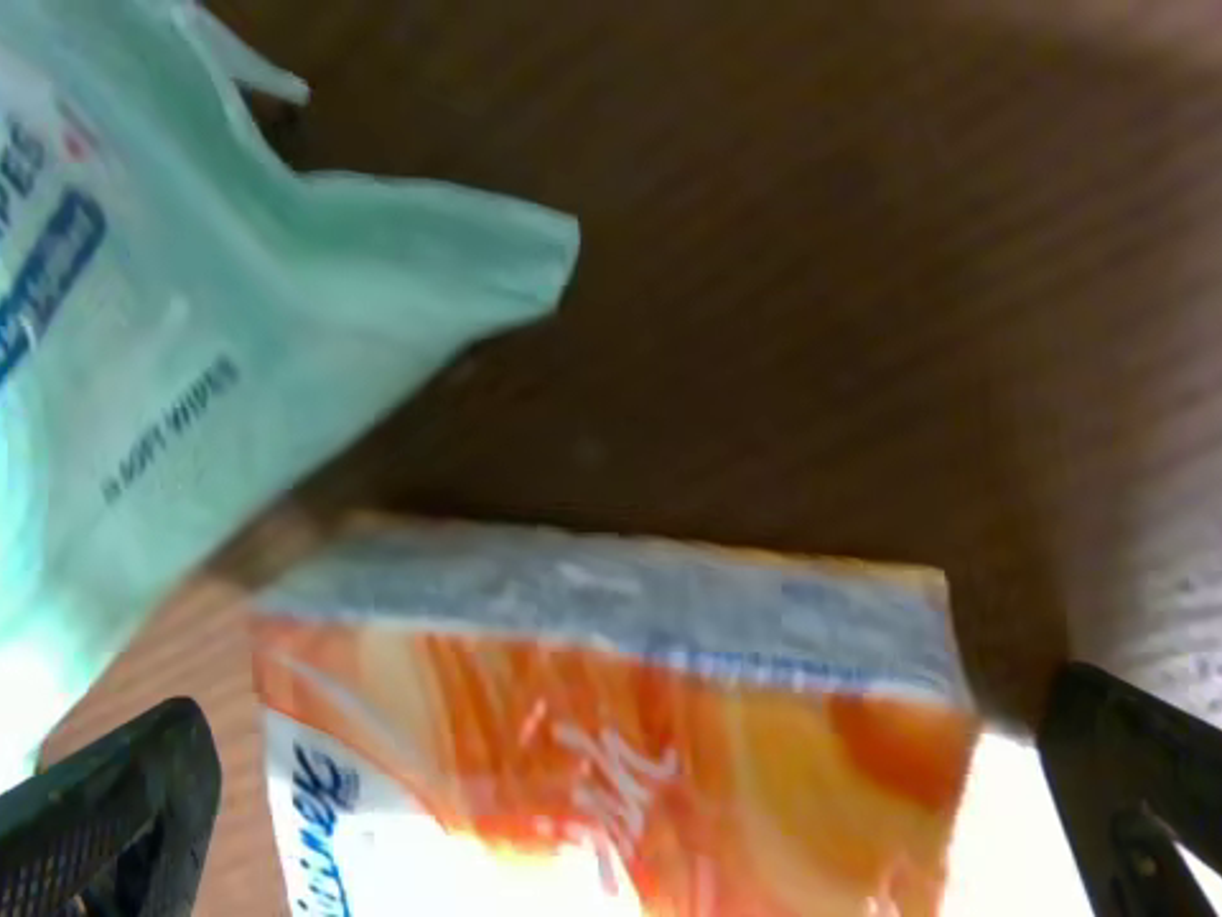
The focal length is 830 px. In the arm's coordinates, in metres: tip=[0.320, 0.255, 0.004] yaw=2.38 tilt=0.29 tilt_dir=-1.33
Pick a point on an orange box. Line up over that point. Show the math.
Orange box: pixel (568, 689)
Going straight down, the gripper lands at: (609, 758)
Error right in the picture ≈ -0.001 m
Error up in the picture ≈ 0.017 m
Picture right, in the arm's axes = (cos(yaw), sin(yaw)) = (cos(2.38), sin(2.38)) = (-0.724, 0.690)
Picture up, in the arm's axes = (-sin(yaw), cos(yaw)) = (-0.690, -0.724)
Move = error right × picture right + error up × picture up = -0.001 × (-0.724, 0.690) + 0.017 × (-0.690, -0.724) = (-0.011, -0.013) m
Goal = tip + move = (0.320, 0.255) + (-0.011, -0.013) = (0.309, 0.242) m
Distance to move = √((-0.011)² + (-0.013)²) = 0.017 m
Lined up already (within 0.02 m)? 0.017 < 0.02, so yes
